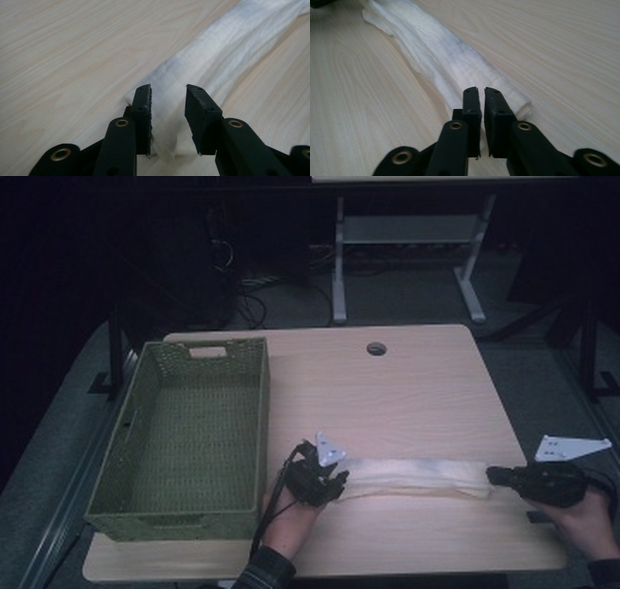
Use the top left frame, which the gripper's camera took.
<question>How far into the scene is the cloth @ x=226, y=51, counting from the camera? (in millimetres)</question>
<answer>185</answer>
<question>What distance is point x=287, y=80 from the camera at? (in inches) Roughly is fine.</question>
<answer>7</answer>
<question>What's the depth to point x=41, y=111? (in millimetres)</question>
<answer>159</answer>
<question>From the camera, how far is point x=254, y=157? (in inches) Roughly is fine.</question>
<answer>2</answer>
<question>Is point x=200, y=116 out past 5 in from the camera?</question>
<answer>no</answer>
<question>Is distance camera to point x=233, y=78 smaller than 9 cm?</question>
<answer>no</answer>
